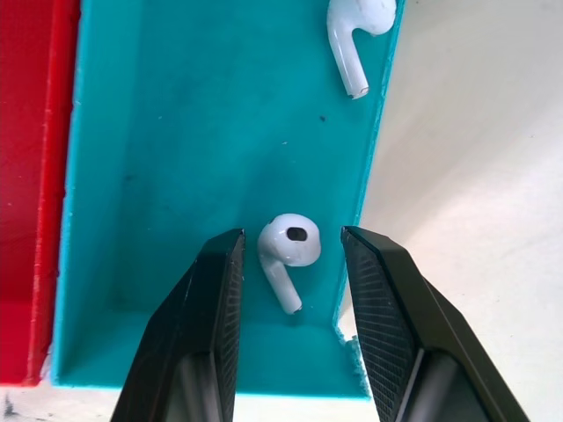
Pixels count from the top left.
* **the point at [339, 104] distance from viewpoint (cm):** 11.5
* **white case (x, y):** white case not found
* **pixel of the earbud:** [288, 248]
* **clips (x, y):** not visible
